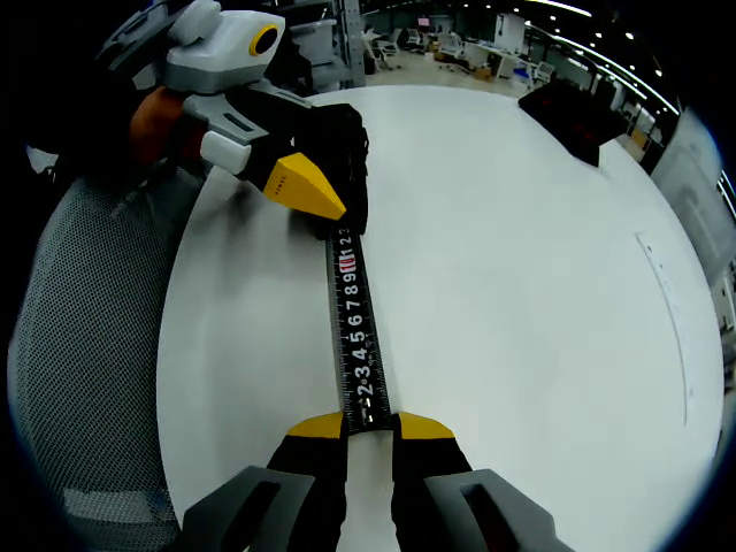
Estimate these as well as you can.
Jaw opening for the tape measure? In mm, please. Answer in a sentence. Answer: From the image, the width of the tape measure is estimated at 22 millimeters.
